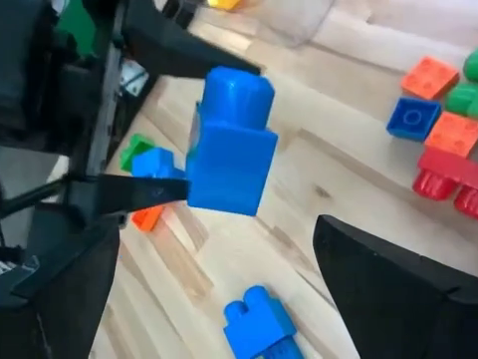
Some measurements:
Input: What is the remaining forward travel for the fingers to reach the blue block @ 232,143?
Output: 3.4 cm
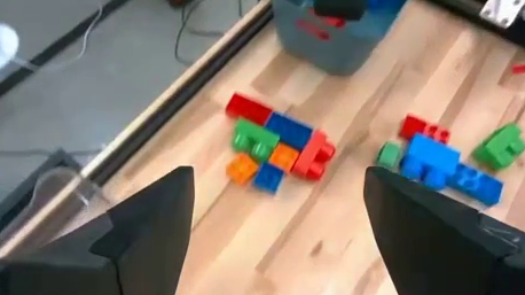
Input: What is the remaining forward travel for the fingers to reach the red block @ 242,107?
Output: 41.9 cm
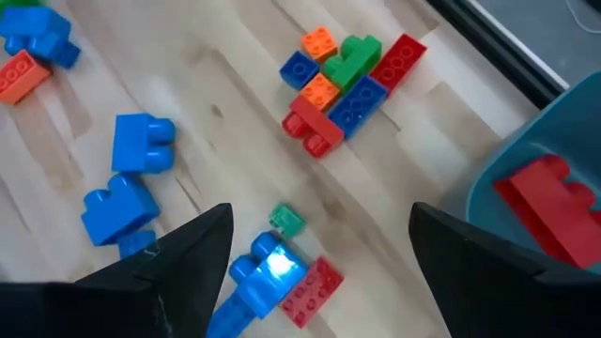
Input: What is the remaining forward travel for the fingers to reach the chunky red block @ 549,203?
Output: 14.7 cm
